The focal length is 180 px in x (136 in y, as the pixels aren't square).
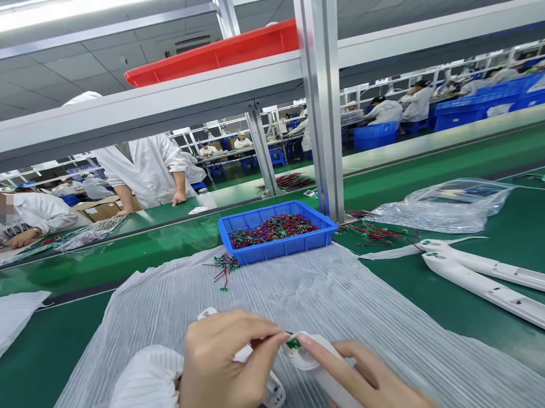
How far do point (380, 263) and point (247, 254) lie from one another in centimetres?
24.3

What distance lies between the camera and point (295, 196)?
83.2cm

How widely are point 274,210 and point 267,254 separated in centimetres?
18.3

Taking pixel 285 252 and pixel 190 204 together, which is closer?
pixel 285 252

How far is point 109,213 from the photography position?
1599mm

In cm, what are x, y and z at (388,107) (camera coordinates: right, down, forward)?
(207.2, -242.7, 411.6)

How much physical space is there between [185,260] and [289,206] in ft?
1.149

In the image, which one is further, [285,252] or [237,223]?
[237,223]

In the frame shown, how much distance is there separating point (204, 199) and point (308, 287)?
22.41 inches

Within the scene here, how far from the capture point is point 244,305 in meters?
0.319

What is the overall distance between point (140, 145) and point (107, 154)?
8.01 inches

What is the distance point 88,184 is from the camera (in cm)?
286.3

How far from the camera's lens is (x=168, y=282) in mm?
369

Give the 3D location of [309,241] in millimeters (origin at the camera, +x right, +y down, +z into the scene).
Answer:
(75, 108, 434)

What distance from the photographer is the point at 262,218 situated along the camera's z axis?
542mm

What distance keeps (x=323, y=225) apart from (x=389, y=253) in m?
0.124

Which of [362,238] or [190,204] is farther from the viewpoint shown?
[190,204]

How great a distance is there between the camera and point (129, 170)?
2.660 ft

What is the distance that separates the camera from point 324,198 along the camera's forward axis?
1.604ft

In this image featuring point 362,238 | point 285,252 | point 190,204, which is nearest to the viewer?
point 285,252

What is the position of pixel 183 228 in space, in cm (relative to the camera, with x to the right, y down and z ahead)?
(-58.1, 22.3, 109.2)

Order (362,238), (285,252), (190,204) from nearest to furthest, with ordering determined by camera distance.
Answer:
(285,252), (362,238), (190,204)

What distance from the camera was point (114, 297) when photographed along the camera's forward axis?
0.311 metres
